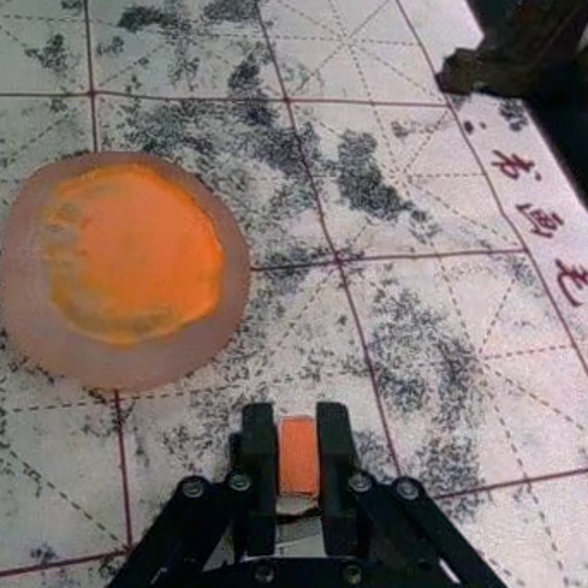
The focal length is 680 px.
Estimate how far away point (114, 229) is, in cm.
26.5
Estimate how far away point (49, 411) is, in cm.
23.1
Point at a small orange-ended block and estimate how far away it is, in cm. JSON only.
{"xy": [298, 451], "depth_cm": 15.7}
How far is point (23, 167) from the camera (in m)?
0.288
